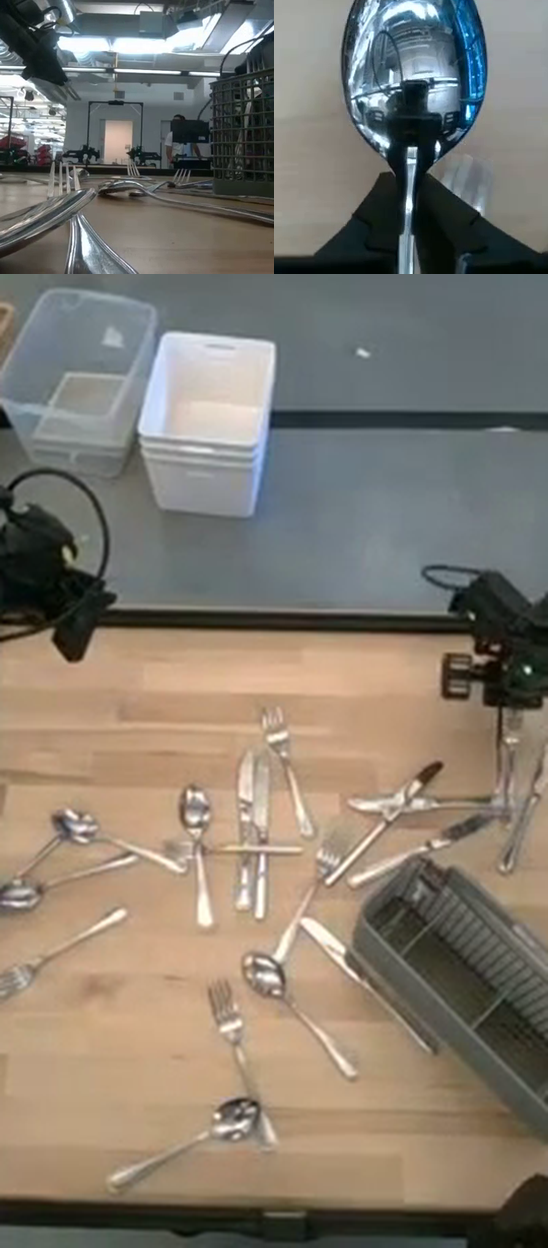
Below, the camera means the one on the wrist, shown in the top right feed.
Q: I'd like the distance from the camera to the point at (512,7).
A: around 142 millimetres
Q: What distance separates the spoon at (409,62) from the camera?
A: around 95 millimetres
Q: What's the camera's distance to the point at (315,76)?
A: around 140 millimetres
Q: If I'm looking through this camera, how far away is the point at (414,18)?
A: around 95 millimetres
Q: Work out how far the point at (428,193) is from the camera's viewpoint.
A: around 88 millimetres
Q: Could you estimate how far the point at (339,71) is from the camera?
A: around 140 millimetres
